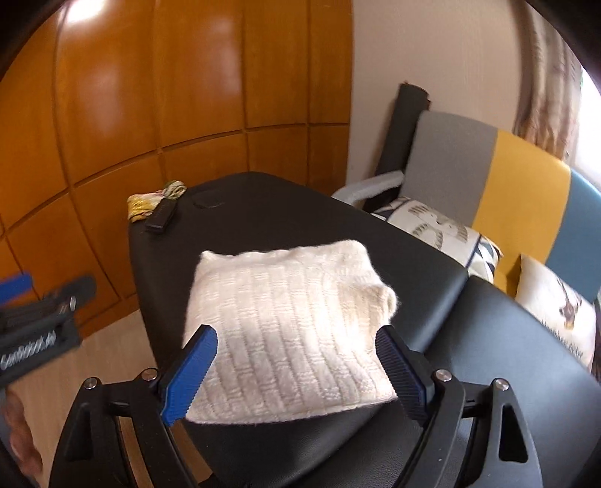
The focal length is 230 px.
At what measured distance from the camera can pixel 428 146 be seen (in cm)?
78.1

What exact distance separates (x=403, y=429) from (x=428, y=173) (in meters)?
0.955

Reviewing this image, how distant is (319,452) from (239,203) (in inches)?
24.65

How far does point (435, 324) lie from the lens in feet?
0.992

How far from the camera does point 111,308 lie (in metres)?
0.836

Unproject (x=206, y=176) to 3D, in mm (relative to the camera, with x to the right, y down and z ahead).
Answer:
(-390, -360, 897)

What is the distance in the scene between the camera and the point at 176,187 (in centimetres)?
70.6

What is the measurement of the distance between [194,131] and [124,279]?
2.357ft

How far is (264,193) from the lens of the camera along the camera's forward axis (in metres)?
0.703

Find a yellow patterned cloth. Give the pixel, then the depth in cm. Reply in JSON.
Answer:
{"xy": [150, 200], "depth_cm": 61.4}

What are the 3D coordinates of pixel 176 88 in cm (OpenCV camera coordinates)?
(-45.4, -64.9, 60.1)

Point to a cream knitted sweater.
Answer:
(289, 330)

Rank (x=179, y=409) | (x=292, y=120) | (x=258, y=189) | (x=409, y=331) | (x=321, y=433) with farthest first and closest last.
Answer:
(x=292, y=120), (x=258, y=189), (x=409, y=331), (x=321, y=433), (x=179, y=409)

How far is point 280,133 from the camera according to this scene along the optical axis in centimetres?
101.0

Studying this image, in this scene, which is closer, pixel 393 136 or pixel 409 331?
pixel 409 331

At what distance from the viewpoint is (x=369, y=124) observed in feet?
3.641

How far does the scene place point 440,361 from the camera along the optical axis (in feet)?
0.823

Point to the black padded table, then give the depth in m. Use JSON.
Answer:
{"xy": [285, 210], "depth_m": 0.597}

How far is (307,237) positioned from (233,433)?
0.399 metres

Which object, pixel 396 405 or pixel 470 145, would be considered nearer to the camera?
pixel 396 405
